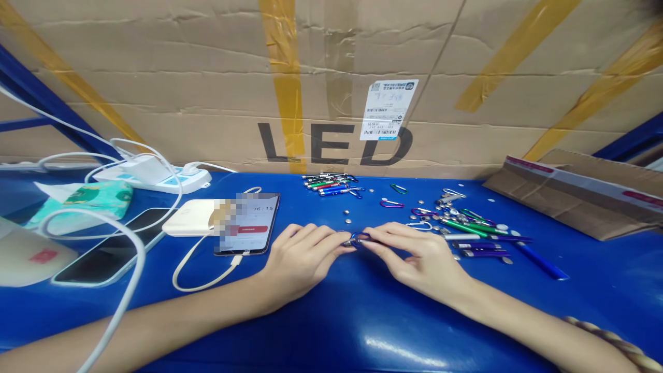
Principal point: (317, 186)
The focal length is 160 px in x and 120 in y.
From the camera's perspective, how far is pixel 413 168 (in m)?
0.404

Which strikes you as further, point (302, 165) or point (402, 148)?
point (302, 165)

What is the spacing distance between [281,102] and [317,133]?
9.8 cm

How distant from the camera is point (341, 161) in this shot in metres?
0.403

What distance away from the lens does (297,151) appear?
1.272 ft

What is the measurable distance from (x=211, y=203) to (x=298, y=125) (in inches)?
10.06

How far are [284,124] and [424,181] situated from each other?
381mm

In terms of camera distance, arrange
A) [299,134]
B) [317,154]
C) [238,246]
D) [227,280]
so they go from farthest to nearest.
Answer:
[317,154], [299,134], [238,246], [227,280]

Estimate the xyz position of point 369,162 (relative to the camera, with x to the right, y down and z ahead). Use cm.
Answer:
(12.6, -7.9, 39.8)

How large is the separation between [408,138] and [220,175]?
0.478 meters

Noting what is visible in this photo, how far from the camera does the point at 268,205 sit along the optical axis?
0.314m

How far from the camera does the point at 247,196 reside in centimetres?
33.5

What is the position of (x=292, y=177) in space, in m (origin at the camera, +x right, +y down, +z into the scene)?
(-0.067, -0.032, 0.426)

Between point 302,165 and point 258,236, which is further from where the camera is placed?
point 302,165

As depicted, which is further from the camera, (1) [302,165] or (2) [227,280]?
(1) [302,165]

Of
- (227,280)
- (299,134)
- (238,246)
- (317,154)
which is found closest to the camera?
(227,280)

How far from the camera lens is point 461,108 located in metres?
0.288

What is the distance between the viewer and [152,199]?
370 mm

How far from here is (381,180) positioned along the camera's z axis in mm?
421

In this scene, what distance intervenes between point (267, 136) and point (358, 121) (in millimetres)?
199

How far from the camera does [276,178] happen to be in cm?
42.7

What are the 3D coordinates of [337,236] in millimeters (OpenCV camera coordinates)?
(21, 70, 175)

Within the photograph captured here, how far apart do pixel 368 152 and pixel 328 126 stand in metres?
0.119
